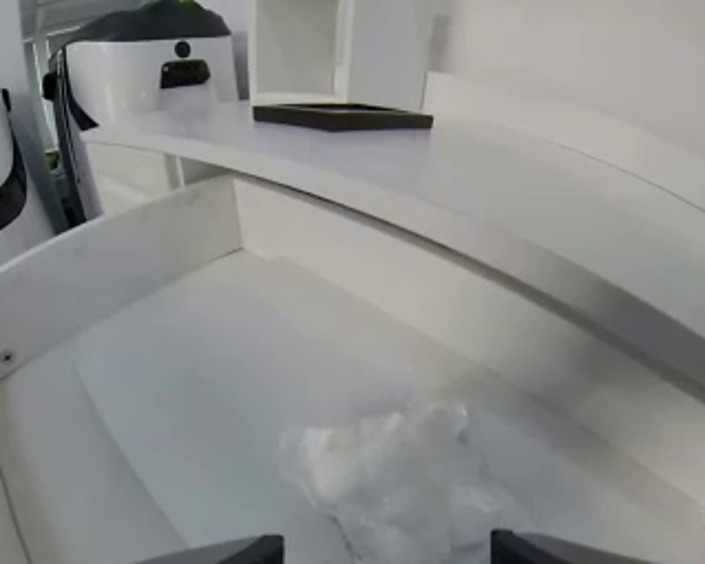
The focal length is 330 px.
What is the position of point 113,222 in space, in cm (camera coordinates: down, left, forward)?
(-5.8, 19.4, 25.4)

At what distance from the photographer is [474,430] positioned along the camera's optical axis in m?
0.16

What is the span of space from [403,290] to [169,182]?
0.25 m

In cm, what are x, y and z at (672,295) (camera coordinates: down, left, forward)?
(-0.3, -12.0, 9.6)

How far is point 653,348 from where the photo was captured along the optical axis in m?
0.09

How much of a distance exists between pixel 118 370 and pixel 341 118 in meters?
0.26

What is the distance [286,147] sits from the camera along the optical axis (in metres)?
0.22

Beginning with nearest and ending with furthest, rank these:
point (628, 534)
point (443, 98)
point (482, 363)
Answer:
point (628, 534)
point (482, 363)
point (443, 98)

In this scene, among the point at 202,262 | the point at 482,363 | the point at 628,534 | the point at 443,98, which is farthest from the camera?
the point at 443,98

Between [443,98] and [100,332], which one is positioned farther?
[443,98]

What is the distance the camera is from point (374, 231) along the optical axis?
0.776ft

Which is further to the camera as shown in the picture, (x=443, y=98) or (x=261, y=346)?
(x=443, y=98)

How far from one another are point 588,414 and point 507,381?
5.5 centimetres

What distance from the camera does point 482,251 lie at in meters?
0.12

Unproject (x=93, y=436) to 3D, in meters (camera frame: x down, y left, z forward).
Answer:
(0.082, 0.158, 0.159)

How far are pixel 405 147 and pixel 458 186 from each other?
0.10 m

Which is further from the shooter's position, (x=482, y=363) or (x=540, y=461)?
(x=482, y=363)

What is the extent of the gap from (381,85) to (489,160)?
17.64 inches

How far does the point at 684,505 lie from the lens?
4.30 inches

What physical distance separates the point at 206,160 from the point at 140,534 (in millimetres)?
233

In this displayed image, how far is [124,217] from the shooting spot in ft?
0.85

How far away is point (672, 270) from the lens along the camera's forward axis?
4.69 inches

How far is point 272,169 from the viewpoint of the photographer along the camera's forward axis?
7.39 inches
